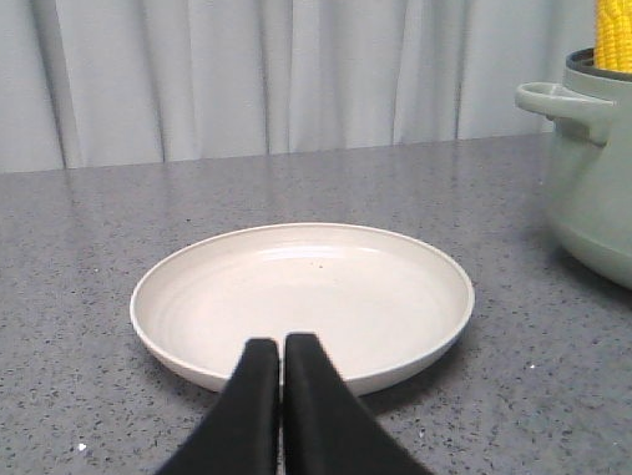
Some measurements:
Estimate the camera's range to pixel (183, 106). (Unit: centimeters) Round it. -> 75 cm
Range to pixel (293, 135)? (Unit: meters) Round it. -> 0.77 m
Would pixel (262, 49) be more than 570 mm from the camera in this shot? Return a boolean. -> true
